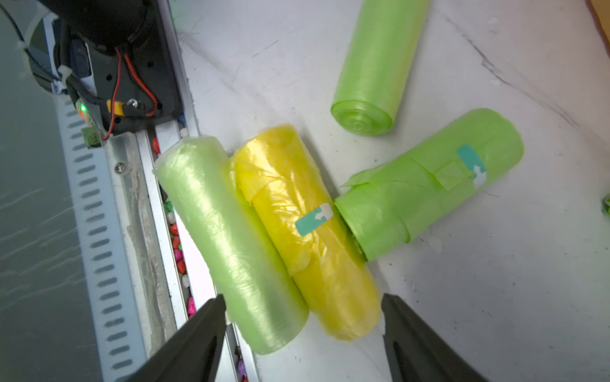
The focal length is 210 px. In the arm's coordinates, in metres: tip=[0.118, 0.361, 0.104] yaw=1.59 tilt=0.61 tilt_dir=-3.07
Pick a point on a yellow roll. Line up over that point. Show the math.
Yellow roll: at (278, 179)
Going straight down, the gripper lands at: (305, 282)
Offset right in the picture ≈ -0.017 m
Offset up in the picture ≈ 0.061 m
Picture right, in the arm's axes = (cos(yaw), sin(yaw)) = (cos(1.59), sin(1.59)) = (-0.019, 1.000)
Picture up, in the arm's axes = (-sin(yaw), cos(yaw)) = (-1.000, -0.019)
Move = offset right * picture right + offset up * picture up = -0.017 * (-0.019, 1.000) + 0.061 * (-1.000, -0.019) = (-0.061, -0.018) m
Target = tip + move = (0.118, 0.361) + (-0.061, -0.018) = (0.057, 0.343) m
Distance to move = sqrt((-0.061)^2 + (-0.018)^2) = 0.064 m
Lined up before the move (within 0.02 m)? 0.064 >= 0.02, so no
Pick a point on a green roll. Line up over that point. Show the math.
Green roll: at (401, 194)
Going straight down, the gripper lands at: (305, 282)
Offset right in the picture ≈ 0.061 m
Offset up in the picture ≈ 0.053 m
Picture right, in the arm's axes = (cos(yaw), sin(yaw)) = (cos(1.59), sin(1.59)) = (-0.019, 1.000)
Picture up, in the arm's axes = (-sin(yaw), cos(yaw)) = (-1.000, -0.019)
Move = offset right * picture right + offset up * picture up = 0.061 * (-0.019, 1.000) + 0.053 * (-1.000, -0.019) = (-0.054, 0.060) m
Target = tip + move = (0.118, 0.361) + (-0.054, 0.060) = (0.064, 0.421) m
Distance to move = sqrt((-0.054)^2 + 0.060^2) = 0.081 m
Lined up before the move (within 0.02 m)? 0.081 >= 0.02, so no
